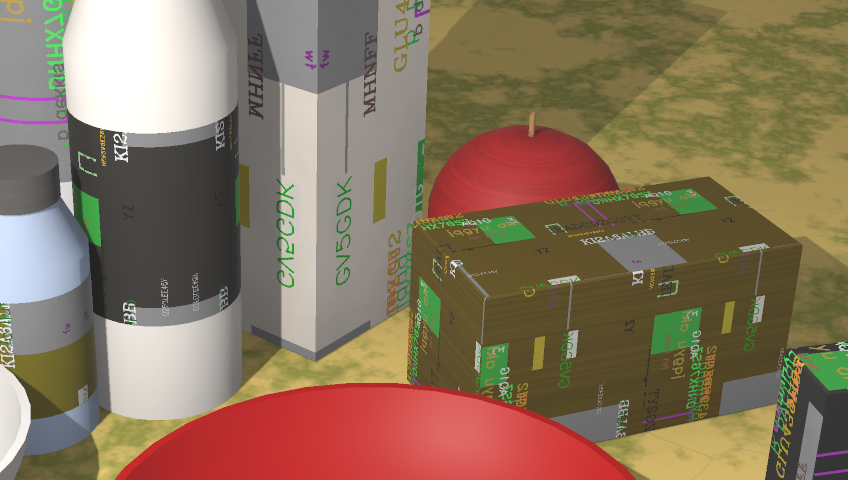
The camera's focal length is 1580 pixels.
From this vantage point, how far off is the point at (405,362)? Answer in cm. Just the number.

63.0

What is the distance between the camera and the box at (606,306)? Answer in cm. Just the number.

55.6

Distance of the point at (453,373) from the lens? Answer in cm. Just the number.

57.0

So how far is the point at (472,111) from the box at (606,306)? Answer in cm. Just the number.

33.2

